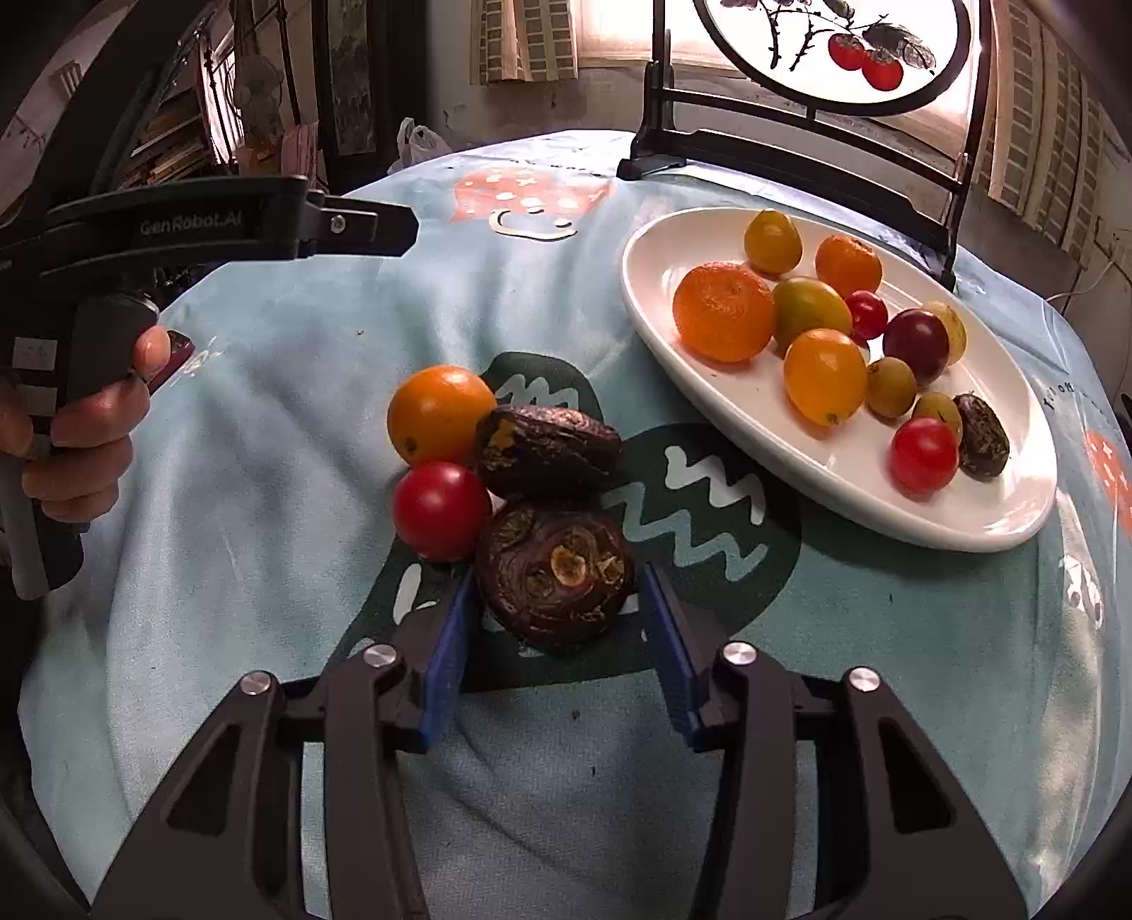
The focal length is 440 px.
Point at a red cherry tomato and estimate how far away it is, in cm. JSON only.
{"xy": [442, 506], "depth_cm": 12.0}
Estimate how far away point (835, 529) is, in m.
0.13
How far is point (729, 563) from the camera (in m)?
0.13
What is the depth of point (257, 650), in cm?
10.9
